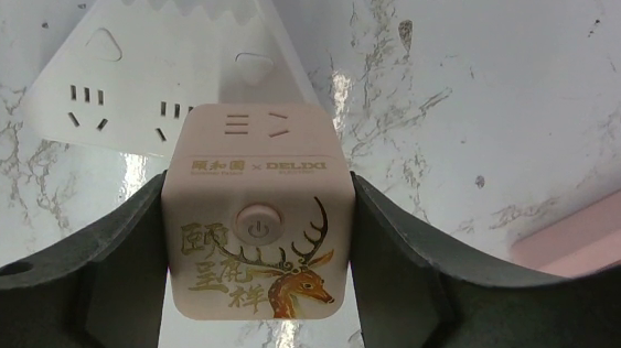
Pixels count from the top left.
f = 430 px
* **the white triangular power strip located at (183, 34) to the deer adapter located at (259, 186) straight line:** 9cm
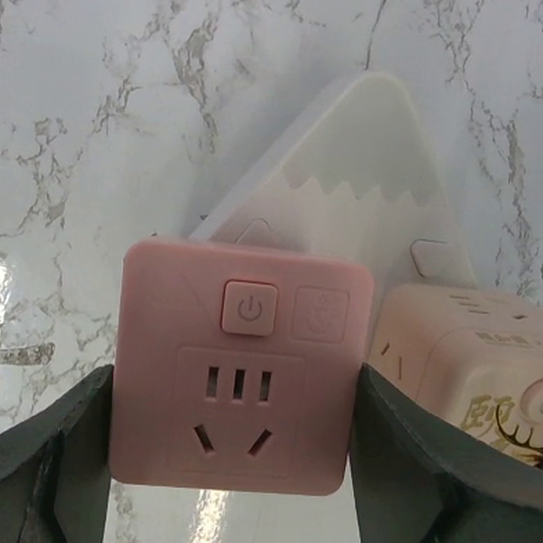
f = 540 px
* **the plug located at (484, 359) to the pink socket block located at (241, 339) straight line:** 7cm
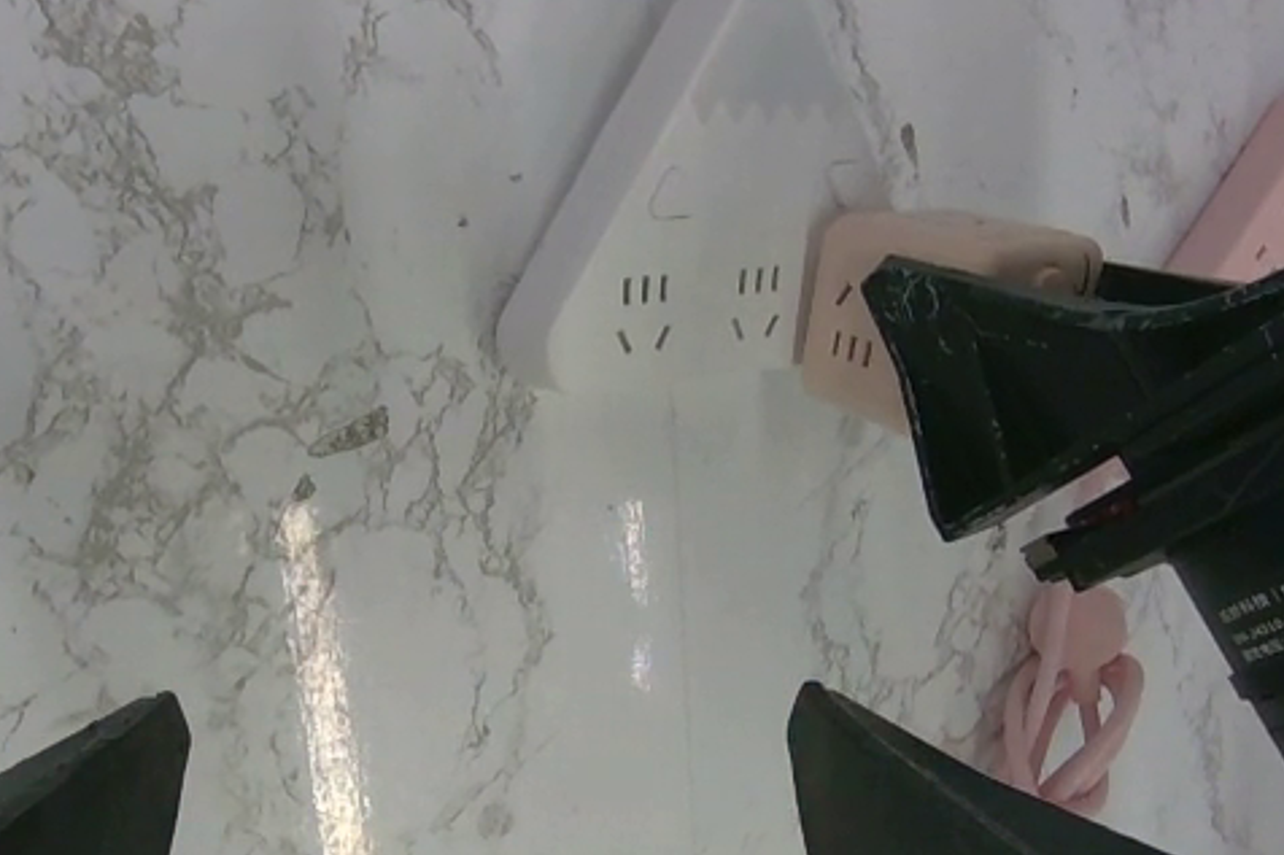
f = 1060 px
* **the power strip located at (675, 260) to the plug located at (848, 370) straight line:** 6cm
